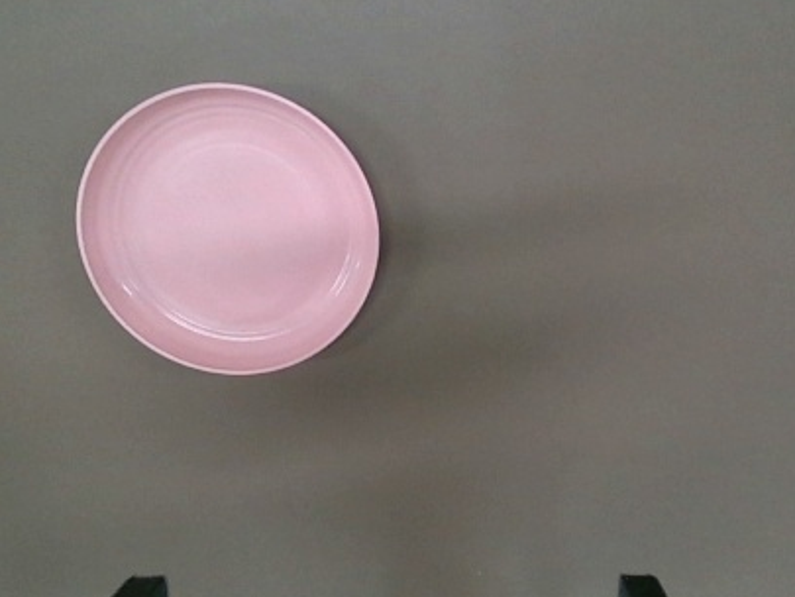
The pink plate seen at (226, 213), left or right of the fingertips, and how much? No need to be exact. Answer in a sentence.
The TCP must translate sideways to align with the pink plate, by 139mm to the left.

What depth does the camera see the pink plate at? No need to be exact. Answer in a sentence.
Seen from the camera, the pink plate lies at a depth of 522mm.

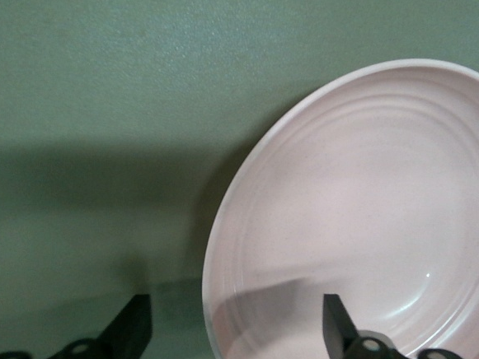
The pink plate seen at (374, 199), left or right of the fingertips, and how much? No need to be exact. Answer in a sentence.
The TCP must translate sideways to align with the pink plate, by 73mm to the right.

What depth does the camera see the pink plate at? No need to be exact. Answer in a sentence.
Seen from the camera, the pink plate lies at a depth of 171mm.

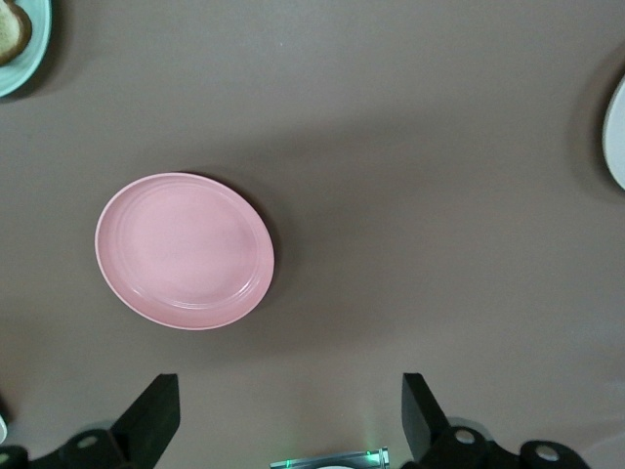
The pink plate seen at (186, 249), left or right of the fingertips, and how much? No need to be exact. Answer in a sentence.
The TCP must translate sideways to align with the pink plate, by 144mm to the left.

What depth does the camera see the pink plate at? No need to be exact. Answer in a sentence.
Seen from the camera, the pink plate lies at a depth of 448mm.

